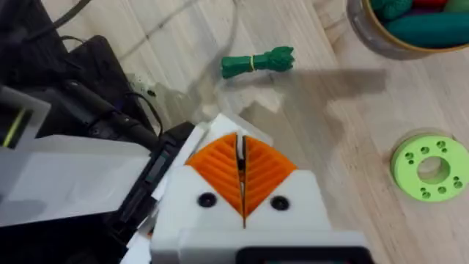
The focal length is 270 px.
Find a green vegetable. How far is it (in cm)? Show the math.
Location: (256, 62)
Edges: (220, 66), (293, 57)
Span in the image = √((293 − 220)² + (66 − 57)²) = 74 px
Physical span ≈ 9.6 cm
Depth = focal length × physical span / span in the image = 270 × 9.6 / 74 = 35.0 cm
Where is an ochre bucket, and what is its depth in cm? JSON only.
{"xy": [399, 33], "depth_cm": 27.2}
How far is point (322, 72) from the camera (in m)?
0.362
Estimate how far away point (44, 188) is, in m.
0.160
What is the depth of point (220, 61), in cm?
38.5
